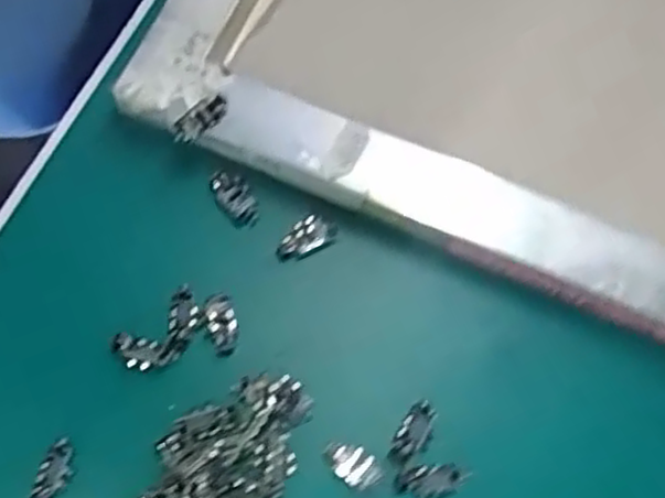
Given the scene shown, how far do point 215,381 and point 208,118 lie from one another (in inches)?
5.61

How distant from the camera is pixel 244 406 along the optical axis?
1.038 feet

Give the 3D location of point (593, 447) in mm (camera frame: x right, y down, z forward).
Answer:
(113, 88, 365)

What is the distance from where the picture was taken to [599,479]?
0.361m

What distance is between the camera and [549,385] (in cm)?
37.9

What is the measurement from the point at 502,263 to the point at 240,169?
0.114m

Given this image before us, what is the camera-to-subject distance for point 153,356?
315 millimetres

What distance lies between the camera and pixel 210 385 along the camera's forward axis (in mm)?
411

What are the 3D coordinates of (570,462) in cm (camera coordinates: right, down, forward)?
(10.5, 9.5, 36.8)

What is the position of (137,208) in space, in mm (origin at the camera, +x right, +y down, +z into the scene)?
(-102, -21, 421)

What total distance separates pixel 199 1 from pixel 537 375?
0.745ft

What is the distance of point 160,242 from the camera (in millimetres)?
420

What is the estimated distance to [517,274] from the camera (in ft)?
1.096

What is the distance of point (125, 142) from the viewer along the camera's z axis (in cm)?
41.6

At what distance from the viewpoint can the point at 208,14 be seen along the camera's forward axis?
361 mm
